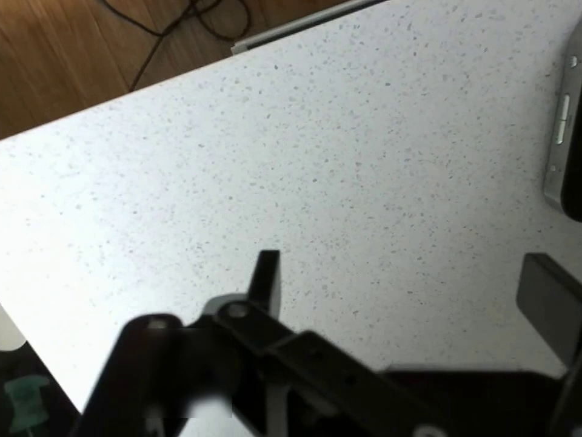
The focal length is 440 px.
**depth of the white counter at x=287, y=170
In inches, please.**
Around 15.1 in.

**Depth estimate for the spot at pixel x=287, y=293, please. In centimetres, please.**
Approximately 42.4 cm.

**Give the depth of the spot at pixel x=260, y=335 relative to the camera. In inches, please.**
It's roughly 4.1 in from the lens.

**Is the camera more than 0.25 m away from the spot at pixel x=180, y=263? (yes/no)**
yes

